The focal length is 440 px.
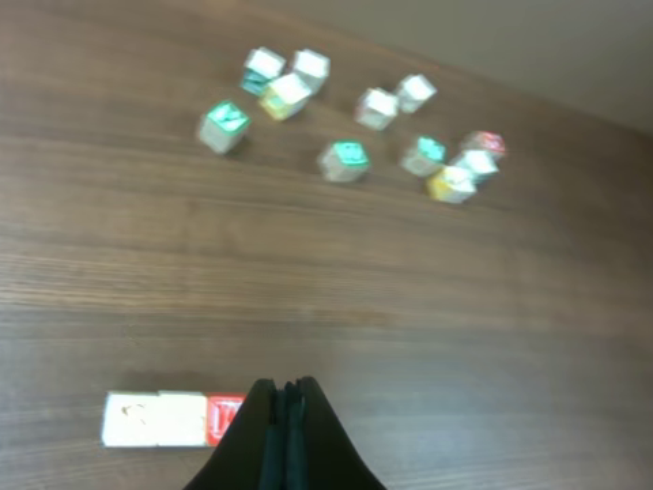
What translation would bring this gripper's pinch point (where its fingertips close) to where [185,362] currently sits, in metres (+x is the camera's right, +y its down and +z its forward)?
(-0.093, 0.051, 0.217)

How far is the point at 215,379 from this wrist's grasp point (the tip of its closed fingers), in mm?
243

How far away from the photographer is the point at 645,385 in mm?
557

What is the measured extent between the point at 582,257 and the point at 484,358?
256 millimetres

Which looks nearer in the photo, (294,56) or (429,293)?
(429,293)

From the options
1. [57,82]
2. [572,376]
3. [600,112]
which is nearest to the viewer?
[57,82]

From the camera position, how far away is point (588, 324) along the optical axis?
55.3 cm

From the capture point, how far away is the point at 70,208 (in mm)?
316

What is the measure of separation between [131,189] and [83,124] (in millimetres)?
70

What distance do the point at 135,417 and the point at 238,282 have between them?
0.132 metres

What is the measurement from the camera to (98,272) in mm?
307

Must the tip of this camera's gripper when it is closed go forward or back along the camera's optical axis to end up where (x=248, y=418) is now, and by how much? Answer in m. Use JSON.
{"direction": "back", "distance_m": 0.023}

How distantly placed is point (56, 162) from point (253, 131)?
18.0 centimetres

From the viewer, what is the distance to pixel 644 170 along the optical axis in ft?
2.639

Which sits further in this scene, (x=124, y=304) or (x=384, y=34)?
(x=384, y=34)

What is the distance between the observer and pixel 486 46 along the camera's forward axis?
628 millimetres

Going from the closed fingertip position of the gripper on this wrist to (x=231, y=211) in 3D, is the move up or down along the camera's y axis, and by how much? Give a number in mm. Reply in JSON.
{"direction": "up", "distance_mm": 63}

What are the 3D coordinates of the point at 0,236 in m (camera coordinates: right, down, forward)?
(-0.227, -0.006, 0.286)

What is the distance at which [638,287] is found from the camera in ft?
2.104

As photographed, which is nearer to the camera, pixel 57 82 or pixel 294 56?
pixel 57 82

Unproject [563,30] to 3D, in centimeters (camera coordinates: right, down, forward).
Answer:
(31.8, -28.9, 61.9)

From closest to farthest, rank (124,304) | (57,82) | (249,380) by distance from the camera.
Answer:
(124,304), (249,380), (57,82)

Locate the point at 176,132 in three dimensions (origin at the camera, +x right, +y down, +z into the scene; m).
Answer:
(-0.136, -0.101, 0.388)

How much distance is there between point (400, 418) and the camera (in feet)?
1.243

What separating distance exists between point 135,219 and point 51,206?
0.199 ft

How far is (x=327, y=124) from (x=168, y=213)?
0.213 metres

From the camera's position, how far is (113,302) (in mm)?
304
